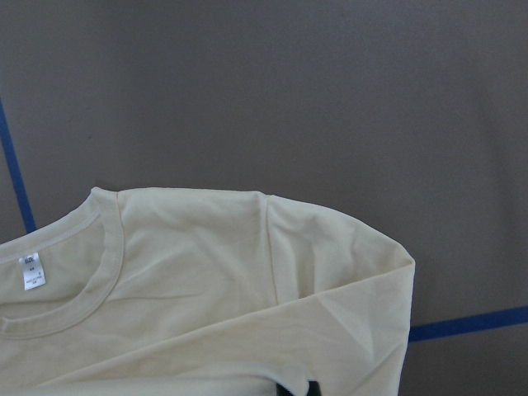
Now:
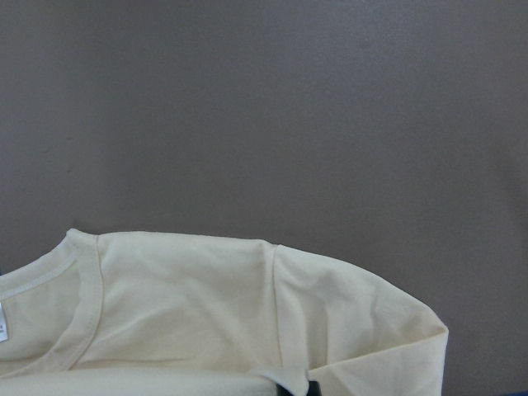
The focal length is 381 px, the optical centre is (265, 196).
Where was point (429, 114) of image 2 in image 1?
[400, 76]
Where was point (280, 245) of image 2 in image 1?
[273, 195]
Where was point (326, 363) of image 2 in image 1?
[313, 293]
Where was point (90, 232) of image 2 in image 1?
[111, 189]
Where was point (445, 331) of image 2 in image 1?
[412, 263]
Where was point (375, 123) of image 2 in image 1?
[354, 86]
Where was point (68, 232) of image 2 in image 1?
[92, 190]
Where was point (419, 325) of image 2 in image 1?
[391, 259]
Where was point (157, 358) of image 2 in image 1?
[172, 294]
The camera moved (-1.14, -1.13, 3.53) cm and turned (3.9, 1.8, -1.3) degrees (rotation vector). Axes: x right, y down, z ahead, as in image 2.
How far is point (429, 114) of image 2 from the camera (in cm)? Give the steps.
In image 1: (400, 76)
Lens distortion: small
Corrected for the turn = (400, 76) rotated by (-3.9, -1.8, 1.3) degrees = (387, 108)
Parallax in x = 387 - 429 = -42 px
Pixels from centre = 387 - 265 = 122 px
Depth = (focal length * move right - pixels from centre * move ahead) / parallax = (381 * (-1.14) - 122 * 3.53) / (-42) = (-434.34 - 430.66) / (-42) = -865 / (-42) = 20.6 cm
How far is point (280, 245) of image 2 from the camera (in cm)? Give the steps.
In image 1: (273, 195)
Lens distortion: small
Corrected for the turn = (273, 195) rotated by (-3.9, -1.8, 1.3) degrees = (261, 221)
Parallax in y = 221 - 245 = -24 px
Pixels from centre = 221 - 196 = 25 px
Depth = (focal length * move down - pixels from centre * move ahead) / parallax = (381 * (-1.13) - 25 * 3.53) / (-24) = (-430.53 - 88.25) / (-24) = -518.78 / (-24) = 21.6 cm
